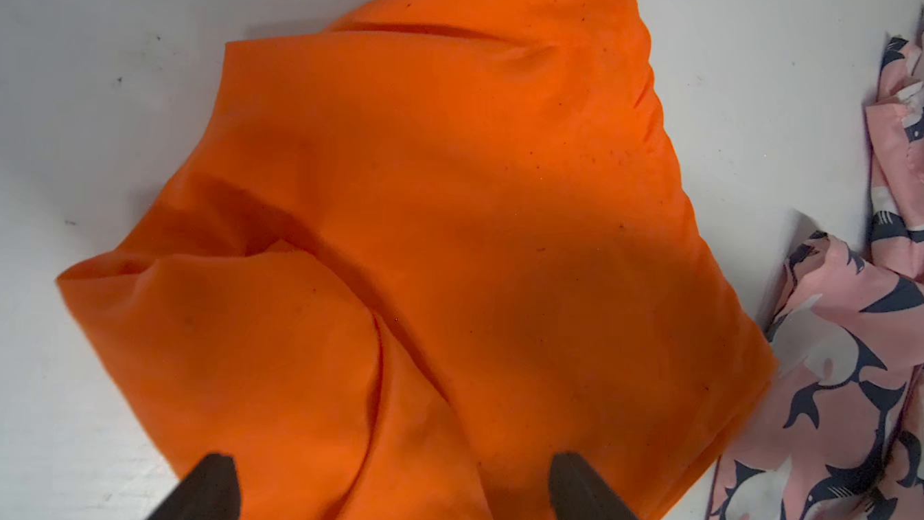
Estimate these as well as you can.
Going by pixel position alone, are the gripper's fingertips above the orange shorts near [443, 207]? no
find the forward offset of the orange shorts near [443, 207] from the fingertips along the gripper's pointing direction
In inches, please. ~5.3 in
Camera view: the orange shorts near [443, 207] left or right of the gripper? right
